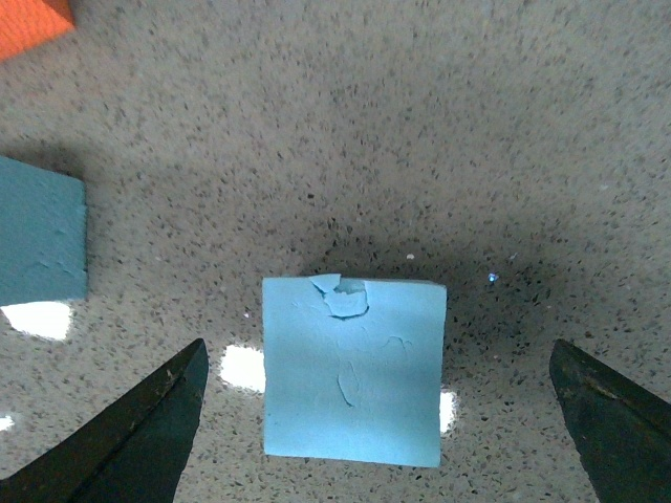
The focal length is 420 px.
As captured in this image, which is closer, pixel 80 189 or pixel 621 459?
pixel 621 459

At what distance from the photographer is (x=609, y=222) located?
0.593 feet

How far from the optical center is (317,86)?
19.8 centimetres

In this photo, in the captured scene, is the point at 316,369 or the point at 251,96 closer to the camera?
the point at 316,369

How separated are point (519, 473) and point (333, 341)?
117 millimetres

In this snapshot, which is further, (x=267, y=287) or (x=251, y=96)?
(x=251, y=96)

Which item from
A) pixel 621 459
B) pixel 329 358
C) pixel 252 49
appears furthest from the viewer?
pixel 252 49

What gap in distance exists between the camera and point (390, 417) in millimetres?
128

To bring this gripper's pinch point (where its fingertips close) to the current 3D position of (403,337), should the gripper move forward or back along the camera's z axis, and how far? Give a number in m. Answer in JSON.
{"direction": "forward", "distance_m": 0.029}

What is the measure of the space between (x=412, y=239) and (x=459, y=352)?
0.180 ft

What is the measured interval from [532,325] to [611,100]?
10.6 cm

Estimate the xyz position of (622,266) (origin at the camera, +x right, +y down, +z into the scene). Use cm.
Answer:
(12.4, 0.4, 18.0)

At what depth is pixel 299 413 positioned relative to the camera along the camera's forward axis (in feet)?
0.434

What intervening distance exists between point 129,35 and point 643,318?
0.277 meters

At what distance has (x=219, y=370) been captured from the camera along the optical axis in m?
0.198

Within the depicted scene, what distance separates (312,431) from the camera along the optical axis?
0.429 feet

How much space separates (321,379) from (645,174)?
0.165 m

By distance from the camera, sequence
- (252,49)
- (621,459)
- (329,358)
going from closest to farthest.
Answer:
(621,459), (329,358), (252,49)

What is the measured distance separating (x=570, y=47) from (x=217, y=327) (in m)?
0.207

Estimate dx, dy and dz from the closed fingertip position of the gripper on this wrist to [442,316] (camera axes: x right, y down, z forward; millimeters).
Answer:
(25, -4, 29)

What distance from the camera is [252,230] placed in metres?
0.200

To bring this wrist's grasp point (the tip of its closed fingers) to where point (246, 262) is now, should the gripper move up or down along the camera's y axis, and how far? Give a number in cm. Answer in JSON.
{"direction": "up", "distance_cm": 2.0}

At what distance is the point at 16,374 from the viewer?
0.211 m

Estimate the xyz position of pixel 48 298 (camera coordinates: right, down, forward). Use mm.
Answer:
(-129, 19, 186)

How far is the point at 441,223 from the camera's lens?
7.45 inches

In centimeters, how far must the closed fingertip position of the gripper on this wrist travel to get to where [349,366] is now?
3.3

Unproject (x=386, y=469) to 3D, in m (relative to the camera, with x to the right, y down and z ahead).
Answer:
(0.023, 0.097, 0.188)
